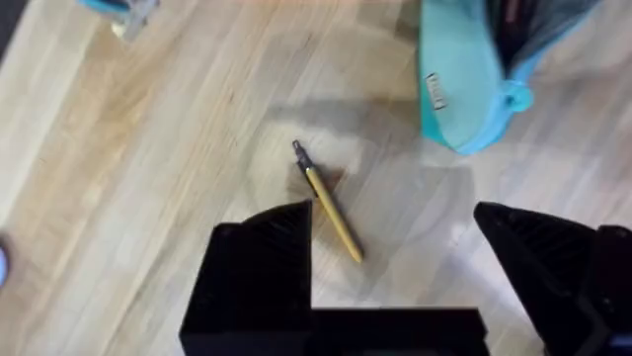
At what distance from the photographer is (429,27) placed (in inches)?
12.50

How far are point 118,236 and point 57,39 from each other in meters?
0.236

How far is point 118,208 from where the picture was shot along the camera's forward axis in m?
0.416

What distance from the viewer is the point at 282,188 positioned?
39.3 centimetres

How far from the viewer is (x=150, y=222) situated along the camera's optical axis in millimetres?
413

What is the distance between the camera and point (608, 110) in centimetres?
35.3

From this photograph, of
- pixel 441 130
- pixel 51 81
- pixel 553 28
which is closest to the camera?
pixel 553 28

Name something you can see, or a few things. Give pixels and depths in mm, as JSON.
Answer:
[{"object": "bag", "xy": [464, 84], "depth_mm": 298}, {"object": "small pale tag", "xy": [434, 92], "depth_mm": 332}]

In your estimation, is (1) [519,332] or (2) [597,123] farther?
(1) [519,332]

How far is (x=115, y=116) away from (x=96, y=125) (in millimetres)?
25

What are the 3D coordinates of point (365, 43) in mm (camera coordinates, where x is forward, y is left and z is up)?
(373, -55, 144)

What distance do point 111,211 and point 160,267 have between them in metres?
0.087

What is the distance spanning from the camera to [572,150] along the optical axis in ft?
1.179

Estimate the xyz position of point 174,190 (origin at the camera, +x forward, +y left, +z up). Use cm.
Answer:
(40.7, 15.7, -1.0)

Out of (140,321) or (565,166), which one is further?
(140,321)

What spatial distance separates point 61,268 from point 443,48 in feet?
1.580

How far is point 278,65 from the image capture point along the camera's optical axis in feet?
1.263

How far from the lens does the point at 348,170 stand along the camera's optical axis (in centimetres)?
38.4
